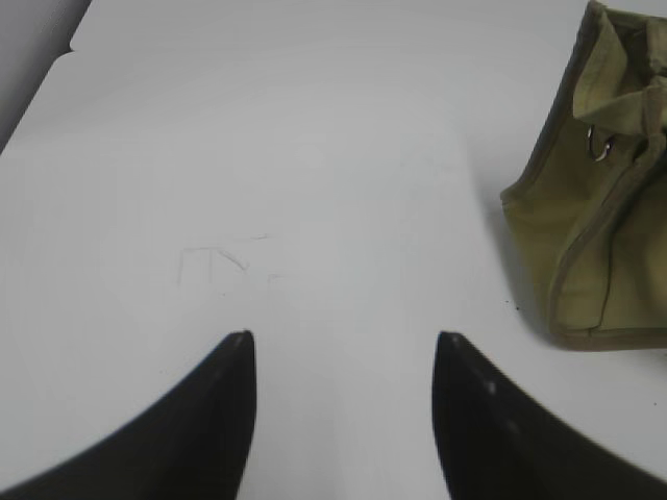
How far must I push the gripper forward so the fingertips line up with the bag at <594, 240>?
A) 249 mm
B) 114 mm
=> B) 114 mm
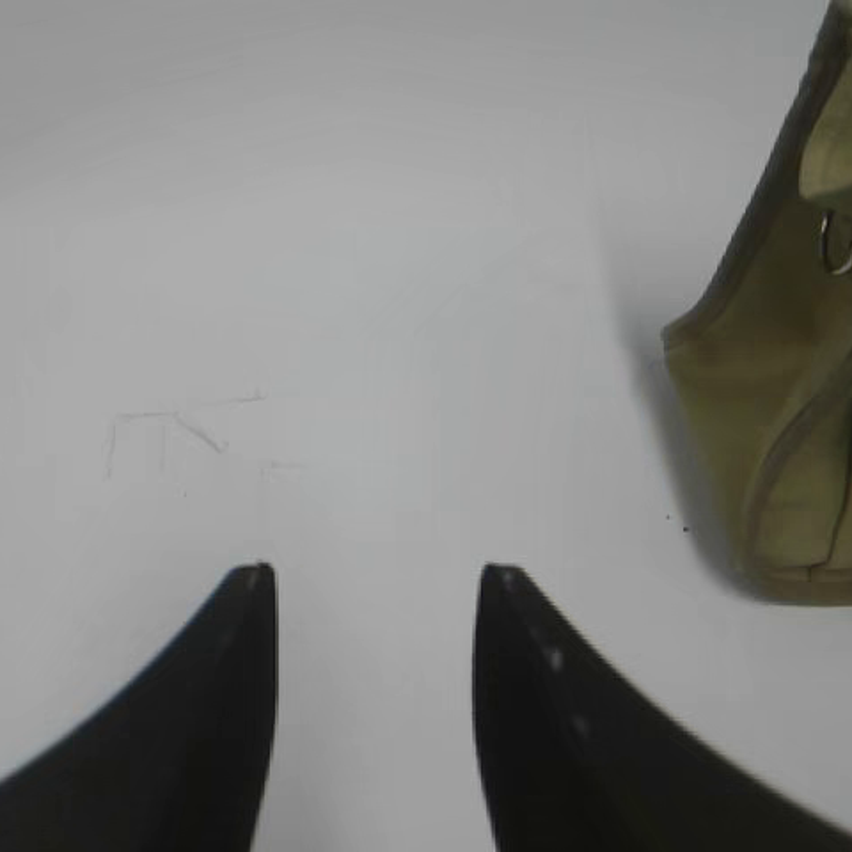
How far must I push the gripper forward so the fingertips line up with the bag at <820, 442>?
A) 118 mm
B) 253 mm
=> A) 118 mm
